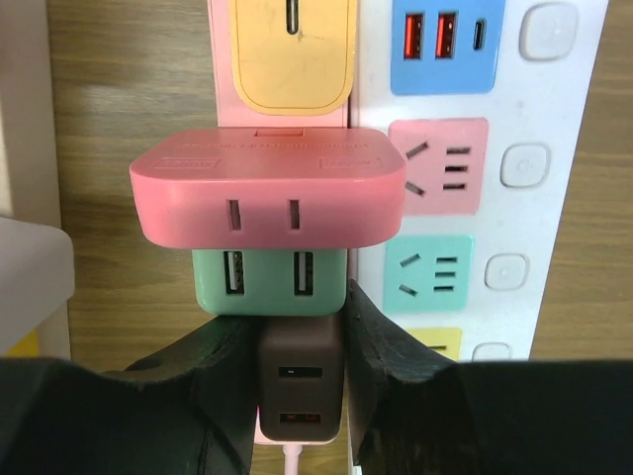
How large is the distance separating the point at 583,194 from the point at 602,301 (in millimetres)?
61

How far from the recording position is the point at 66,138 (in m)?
0.158

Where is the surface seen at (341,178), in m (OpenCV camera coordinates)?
(0.005, -0.013, 0.083)

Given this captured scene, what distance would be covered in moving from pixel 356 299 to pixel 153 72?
11.5cm

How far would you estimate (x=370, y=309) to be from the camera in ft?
0.363

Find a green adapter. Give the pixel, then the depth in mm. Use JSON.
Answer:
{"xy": [272, 282], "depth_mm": 103}

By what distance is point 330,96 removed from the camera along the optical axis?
0.110m

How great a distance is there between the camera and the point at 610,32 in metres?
0.145

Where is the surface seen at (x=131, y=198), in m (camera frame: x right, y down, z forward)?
(-0.081, -0.018, 0.168)

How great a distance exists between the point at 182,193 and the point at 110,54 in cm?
10.1

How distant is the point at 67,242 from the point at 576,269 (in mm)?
221

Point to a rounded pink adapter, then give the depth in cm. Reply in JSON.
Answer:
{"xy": [267, 193], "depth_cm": 8.4}

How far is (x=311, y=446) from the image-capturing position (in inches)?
8.90

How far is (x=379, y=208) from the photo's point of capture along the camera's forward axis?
8.4cm

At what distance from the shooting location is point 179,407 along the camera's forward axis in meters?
0.059

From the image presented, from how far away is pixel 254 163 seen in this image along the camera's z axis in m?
0.091

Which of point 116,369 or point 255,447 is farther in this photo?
point 255,447

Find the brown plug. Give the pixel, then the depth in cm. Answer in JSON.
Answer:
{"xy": [302, 396], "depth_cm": 11.2}

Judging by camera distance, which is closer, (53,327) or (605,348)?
(53,327)

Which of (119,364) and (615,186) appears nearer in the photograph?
(615,186)
